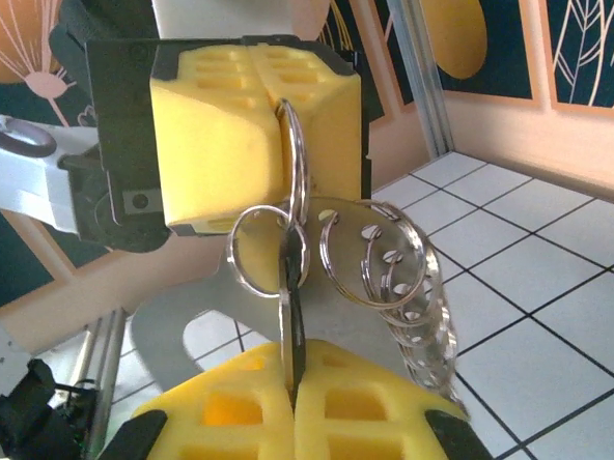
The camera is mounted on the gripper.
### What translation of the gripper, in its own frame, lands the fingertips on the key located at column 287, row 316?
0.2 cm to the left, 2.1 cm up, 0.7 cm back

